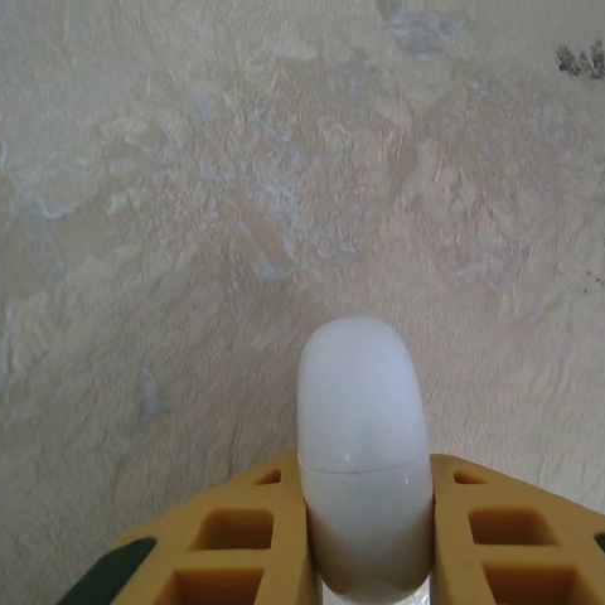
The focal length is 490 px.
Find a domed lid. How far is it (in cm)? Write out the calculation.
Pixel: (359, 402)
Edges: (298, 395), (420, 395)
Size in the image = 420 − 298 = 122 px
Actual size ≈ 1.9 cm
Depth = focal length × actual size / size in the image = 490 × 1.9 / 122 = 7.6 cm
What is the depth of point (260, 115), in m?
0.124
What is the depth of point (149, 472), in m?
0.098
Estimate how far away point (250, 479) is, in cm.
7.7
